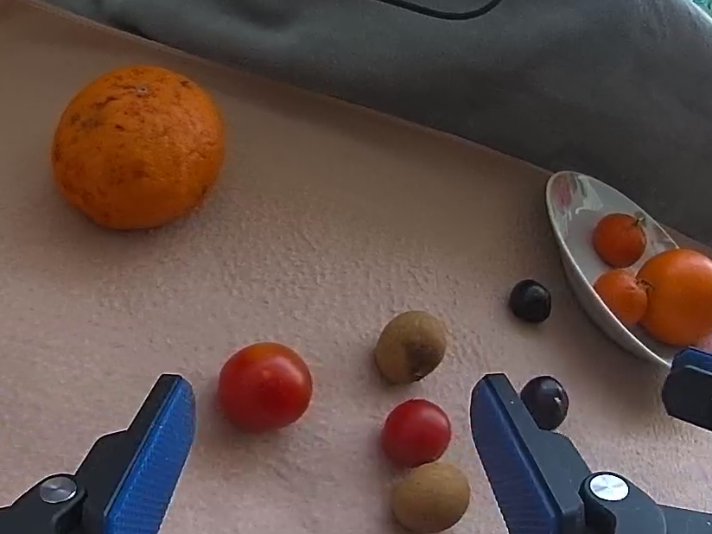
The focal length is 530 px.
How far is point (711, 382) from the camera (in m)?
0.143
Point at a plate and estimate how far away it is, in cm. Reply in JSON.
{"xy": [574, 199], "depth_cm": 35.6}
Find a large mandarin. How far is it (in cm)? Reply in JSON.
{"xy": [137, 147], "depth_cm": 17.9}
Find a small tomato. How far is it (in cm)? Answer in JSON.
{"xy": [416, 432], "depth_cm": 17.8}
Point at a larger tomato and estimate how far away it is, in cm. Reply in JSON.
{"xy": [265, 386], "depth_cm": 16.0}
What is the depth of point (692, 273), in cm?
28.2
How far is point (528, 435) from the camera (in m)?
0.089
